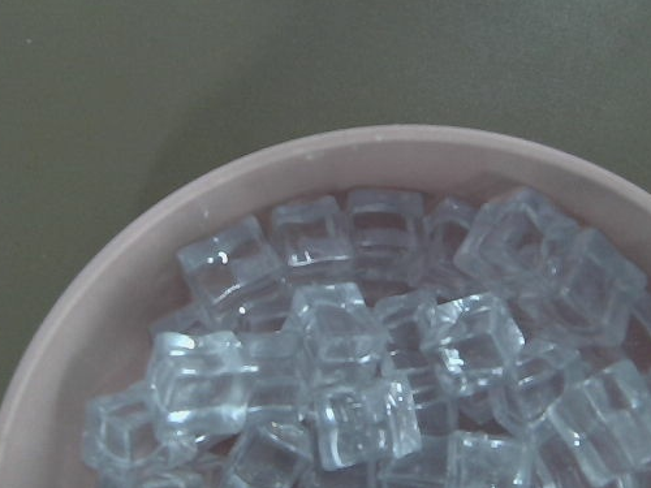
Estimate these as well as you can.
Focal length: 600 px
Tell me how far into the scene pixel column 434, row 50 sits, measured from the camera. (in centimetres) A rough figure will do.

approx. 23 centimetres

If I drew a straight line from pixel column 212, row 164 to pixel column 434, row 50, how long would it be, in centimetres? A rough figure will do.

approx. 10 centimetres

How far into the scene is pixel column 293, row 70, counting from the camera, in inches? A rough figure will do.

approx. 9 inches

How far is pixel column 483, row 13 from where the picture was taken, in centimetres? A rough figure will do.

approx. 23 centimetres

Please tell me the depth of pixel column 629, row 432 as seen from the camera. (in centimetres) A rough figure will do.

approx. 17 centimetres

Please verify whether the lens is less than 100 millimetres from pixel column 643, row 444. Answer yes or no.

no

